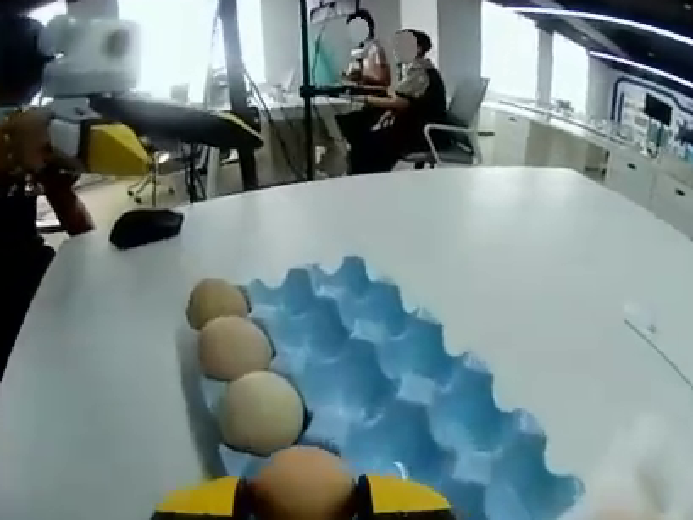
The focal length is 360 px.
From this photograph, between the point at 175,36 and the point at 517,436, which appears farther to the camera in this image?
the point at 175,36

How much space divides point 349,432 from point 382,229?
0.298 metres

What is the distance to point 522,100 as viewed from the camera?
4.848 meters

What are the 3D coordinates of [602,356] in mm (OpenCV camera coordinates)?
(222, 71, 239)

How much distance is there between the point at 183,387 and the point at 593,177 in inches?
174.42

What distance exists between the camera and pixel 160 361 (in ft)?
0.735

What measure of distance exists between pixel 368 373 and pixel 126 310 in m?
0.228

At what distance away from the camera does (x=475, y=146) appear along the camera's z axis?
6.676ft

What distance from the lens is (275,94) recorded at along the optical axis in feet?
7.498

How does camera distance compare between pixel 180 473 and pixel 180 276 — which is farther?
pixel 180 276

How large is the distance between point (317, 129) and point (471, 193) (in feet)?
5.582

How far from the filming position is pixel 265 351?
181 mm

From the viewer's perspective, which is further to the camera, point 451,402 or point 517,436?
point 451,402

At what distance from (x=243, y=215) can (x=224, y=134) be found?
0.204 meters

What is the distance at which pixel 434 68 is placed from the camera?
1898 mm

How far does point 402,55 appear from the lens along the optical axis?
6.486 ft

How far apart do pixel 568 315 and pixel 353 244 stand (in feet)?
0.764

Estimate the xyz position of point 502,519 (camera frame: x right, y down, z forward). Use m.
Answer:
(0.073, 0.108, 0.113)

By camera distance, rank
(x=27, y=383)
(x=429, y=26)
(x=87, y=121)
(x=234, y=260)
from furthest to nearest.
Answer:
(x=429, y=26) > (x=234, y=260) > (x=27, y=383) > (x=87, y=121)

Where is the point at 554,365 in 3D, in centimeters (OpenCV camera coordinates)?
(16.3, 7.3, 23.2)

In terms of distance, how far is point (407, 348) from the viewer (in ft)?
0.696

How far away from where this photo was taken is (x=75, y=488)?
126 mm

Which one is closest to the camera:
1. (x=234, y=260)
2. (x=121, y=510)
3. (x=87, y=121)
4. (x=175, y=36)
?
(x=121, y=510)
